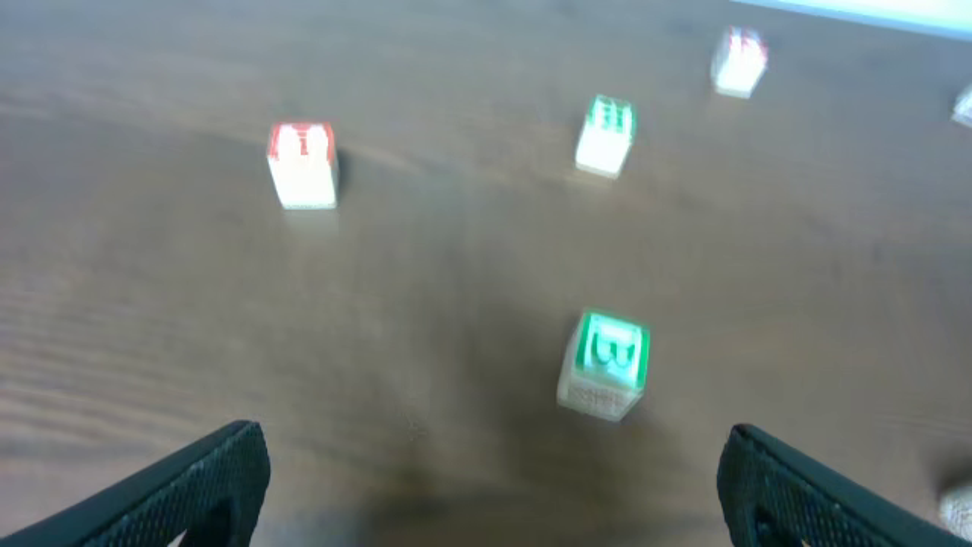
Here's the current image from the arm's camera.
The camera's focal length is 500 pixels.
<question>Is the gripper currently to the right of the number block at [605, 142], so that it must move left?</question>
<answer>Nope.</answer>
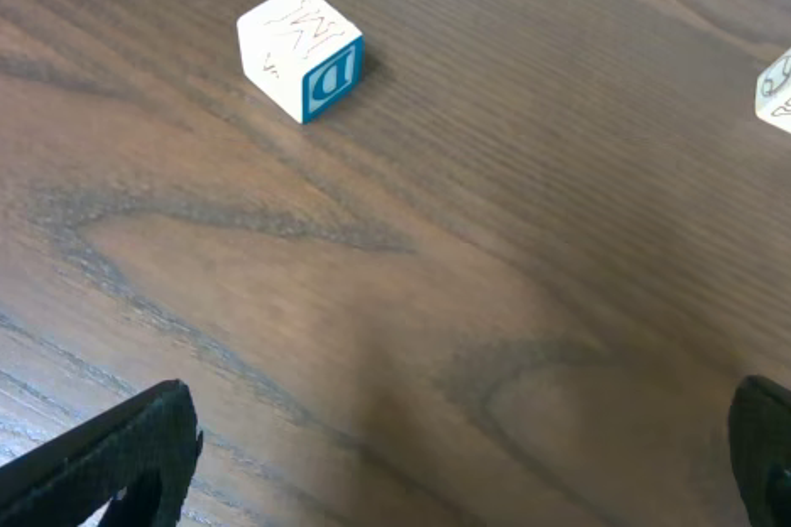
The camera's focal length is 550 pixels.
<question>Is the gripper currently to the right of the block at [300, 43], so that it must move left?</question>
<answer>Yep.</answer>
